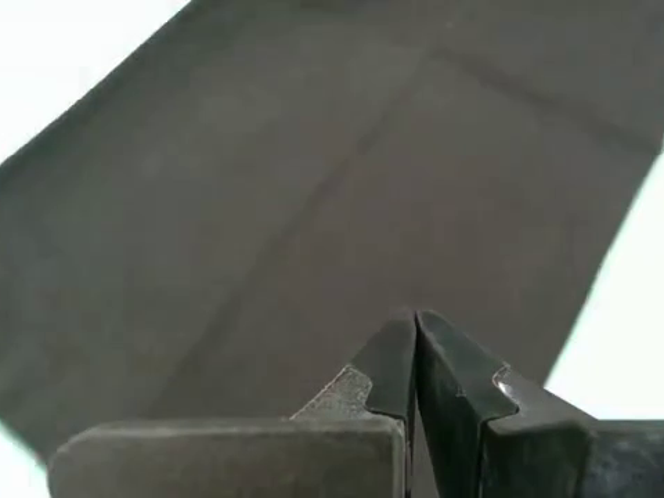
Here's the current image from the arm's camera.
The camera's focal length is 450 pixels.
Checking: how far is the towel at (338, 194) from my camera right now, in cm?
22.0
Say the depth of the point at (51, 298). Give it in cm.
20.6
Does the point at (38, 338) fall at a range of less than 10 cm from the camera?
No.
Given 10 cm, is the point at (444, 466) nearer the camera than that?
Yes.
quick check: the point at (457, 476) or the point at (159, 256) closer to cam?
point at (457, 476)
I'm trying to tell which is farther from the camera, the point at (237, 71) or the point at (425, 396).
point at (237, 71)
